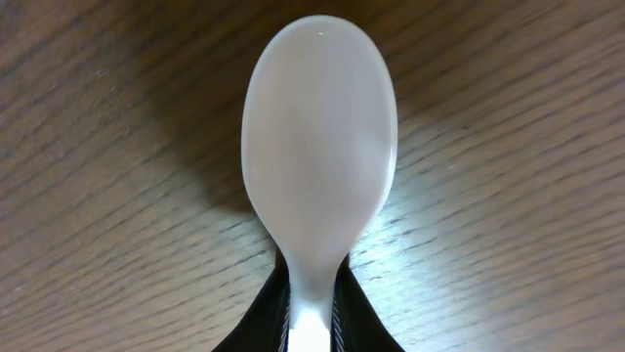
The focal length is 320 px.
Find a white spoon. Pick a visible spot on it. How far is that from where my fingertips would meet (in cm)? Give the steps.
Where the fingertips would meet: pixel (309, 291), depth ~ 9.5 cm
White spoon: pixel (319, 132), depth ~ 6.9 cm
Forward = object depth - fingertip depth = 6.9 - 9.5 = -2.6 cm
Right of the fingertips ~ 0.2 cm
Down from the fingertips ~ -4.4 cm
Straight-line distance = sqrt(forward**2 + right**2 + down**2) = sqrt((-2.6)**2 + 0.2**2 + (-4.4)**2) = 5.1 cm
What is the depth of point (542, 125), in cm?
7.0
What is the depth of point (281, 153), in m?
0.07
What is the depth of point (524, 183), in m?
0.08
